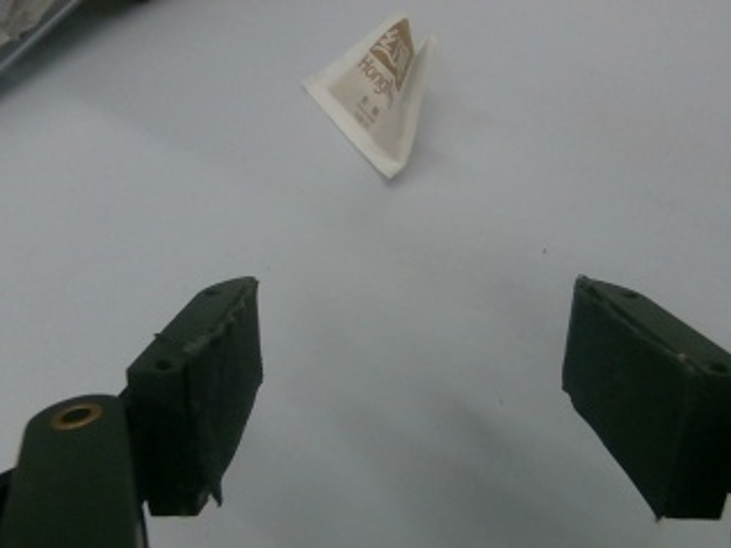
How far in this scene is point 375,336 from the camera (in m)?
0.14

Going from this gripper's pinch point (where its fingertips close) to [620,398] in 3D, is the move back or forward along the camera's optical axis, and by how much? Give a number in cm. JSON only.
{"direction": "back", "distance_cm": 3.2}

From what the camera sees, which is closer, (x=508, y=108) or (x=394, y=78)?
(x=394, y=78)

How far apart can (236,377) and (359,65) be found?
0.15m

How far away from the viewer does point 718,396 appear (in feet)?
0.21

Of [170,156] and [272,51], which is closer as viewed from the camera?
[170,156]

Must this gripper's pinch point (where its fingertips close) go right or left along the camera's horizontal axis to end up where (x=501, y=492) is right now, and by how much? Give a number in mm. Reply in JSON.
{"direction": "right", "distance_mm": 24}

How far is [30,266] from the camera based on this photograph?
156 millimetres

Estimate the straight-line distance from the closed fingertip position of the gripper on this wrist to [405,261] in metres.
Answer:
0.05

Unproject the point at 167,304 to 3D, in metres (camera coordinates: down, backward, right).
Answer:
(0.009, -0.148, -0.059)

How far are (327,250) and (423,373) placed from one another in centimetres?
5.0

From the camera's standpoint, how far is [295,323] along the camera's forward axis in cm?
14.5

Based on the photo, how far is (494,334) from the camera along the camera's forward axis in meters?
0.14

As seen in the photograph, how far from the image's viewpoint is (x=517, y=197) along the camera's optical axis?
0.17 m

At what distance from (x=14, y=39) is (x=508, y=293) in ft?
0.71

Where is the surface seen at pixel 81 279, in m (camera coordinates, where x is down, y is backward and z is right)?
(0.002, -0.153, -0.088)

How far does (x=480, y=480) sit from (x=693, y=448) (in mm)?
62

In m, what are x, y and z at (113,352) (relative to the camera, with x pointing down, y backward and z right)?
(0.022, -0.140, -0.071)

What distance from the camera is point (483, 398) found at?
0.13 meters

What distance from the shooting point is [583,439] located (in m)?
0.13

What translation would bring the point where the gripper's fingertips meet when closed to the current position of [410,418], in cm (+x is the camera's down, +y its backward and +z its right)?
(3.1, -1.7, 0.2)

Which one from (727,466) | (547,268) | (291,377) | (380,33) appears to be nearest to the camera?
(727,466)

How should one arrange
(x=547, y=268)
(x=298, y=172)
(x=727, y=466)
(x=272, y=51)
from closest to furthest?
(x=727, y=466) → (x=547, y=268) → (x=298, y=172) → (x=272, y=51)

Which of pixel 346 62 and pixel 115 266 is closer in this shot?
pixel 115 266

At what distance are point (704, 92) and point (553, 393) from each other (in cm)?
16.1

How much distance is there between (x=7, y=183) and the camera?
0.18 meters
